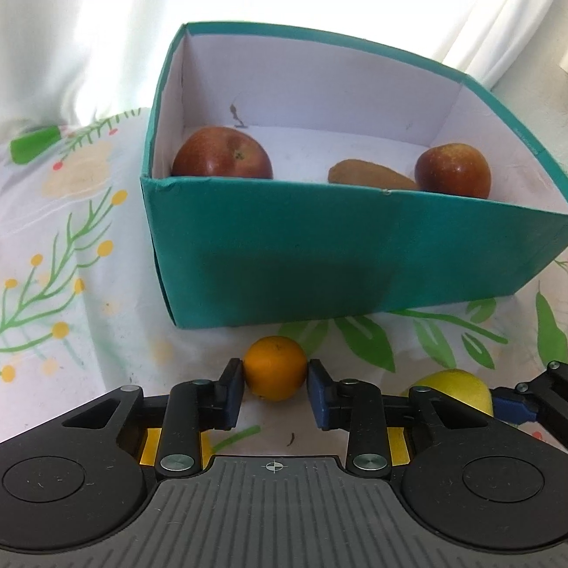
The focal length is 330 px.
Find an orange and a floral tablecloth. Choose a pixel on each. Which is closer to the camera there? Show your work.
Orange: pixel (275, 368), depth: about 13.6 cm
Floral tablecloth: pixel (32, 271), depth: about 17.8 cm
Comparison: 13.6 < 17.8
Closer: orange
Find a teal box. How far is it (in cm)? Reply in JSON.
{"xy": [360, 258], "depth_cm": 13.6}
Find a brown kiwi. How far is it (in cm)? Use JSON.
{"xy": [368, 176], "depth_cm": 22.0}
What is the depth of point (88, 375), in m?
0.154
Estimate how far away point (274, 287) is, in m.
0.148
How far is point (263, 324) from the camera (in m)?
0.186
